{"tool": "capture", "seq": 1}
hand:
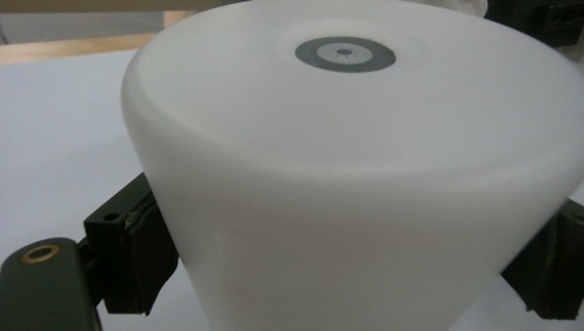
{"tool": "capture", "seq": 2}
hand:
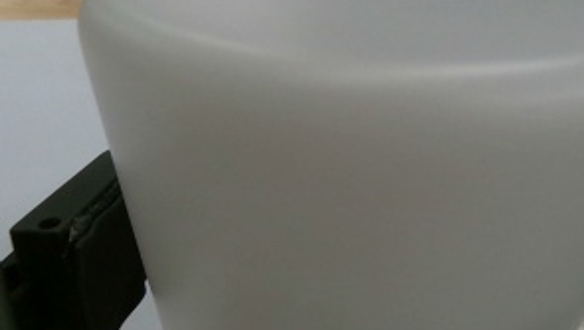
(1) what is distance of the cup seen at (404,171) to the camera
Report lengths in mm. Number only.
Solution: 46
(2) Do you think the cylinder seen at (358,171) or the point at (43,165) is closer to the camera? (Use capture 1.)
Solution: cylinder seen at (358,171)
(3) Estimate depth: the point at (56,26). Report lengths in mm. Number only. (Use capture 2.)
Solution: 349
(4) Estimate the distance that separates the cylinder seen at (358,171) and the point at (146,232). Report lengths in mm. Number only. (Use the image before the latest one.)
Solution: 54
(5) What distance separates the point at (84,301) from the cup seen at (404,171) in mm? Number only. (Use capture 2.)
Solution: 58
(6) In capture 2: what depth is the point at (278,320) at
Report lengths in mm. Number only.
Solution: 62
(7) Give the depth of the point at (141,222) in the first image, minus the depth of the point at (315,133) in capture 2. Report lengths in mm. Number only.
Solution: 25
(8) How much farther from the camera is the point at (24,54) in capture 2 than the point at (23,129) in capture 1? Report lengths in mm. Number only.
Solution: 83
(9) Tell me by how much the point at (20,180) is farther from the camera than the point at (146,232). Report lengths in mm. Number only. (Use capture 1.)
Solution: 117
